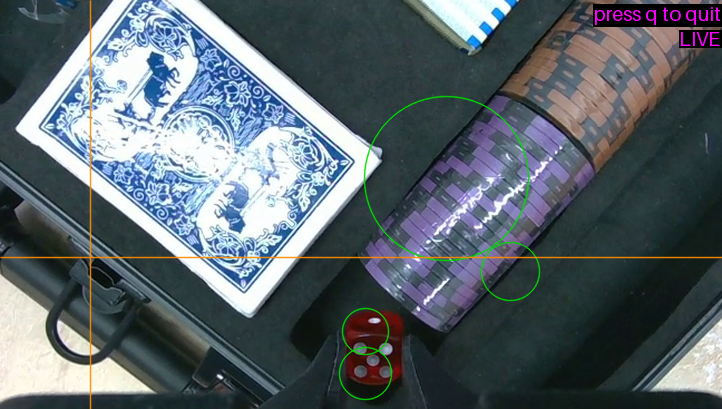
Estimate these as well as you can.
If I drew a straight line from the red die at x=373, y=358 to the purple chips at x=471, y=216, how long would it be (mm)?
Straight-line distance, the red die at x=373, y=358 to the purple chips at x=471, y=216: 49 millimeters.
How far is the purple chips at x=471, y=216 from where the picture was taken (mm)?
Looking through the camera, the purple chips at x=471, y=216 are about 137 millimeters away.
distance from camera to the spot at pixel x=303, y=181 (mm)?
Judging by eye, the spot at pixel x=303, y=181 is 148 millimeters from the camera.
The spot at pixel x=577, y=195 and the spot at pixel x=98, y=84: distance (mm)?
The actual distance between the spot at pixel x=577, y=195 and the spot at pixel x=98, y=84 is close to 148 millimeters.
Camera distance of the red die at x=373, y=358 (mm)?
The z-distance from the camera to the red die at x=373, y=358 is 137 millimeters.
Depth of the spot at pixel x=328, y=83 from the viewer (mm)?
The depth of the spot at pixel x=328, y=83 is 151 millimeters.
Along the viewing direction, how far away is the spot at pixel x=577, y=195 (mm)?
Looking through the camera, the spot at pixel x=577, y=195 is about 145 millimeters away.
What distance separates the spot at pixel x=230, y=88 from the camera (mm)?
The estimated depth of the spot at pixel x=230, y=88 from the camera is 147 millimeters.
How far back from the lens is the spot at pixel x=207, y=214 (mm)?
From the viewpoint of this photo, the spot at pixel x=207, y=214 is 152 millimeters away.
